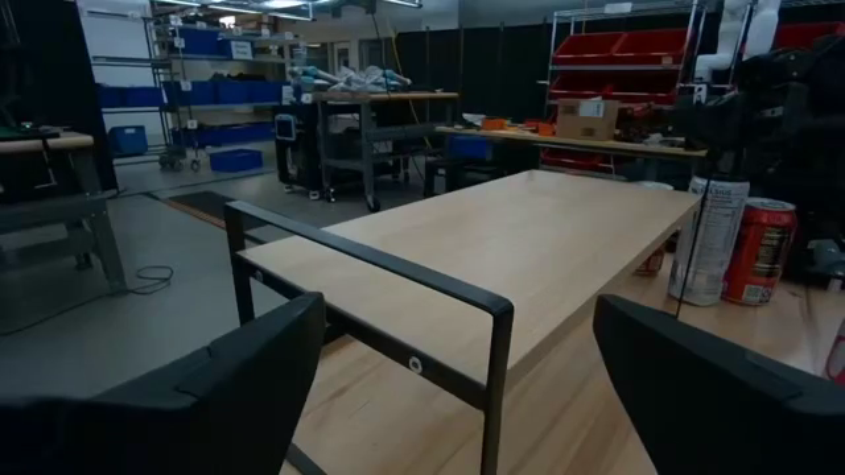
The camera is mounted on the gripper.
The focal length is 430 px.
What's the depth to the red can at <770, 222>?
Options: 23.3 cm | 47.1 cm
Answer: 47.1 cm
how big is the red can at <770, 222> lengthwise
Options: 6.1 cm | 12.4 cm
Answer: 12.4 cm
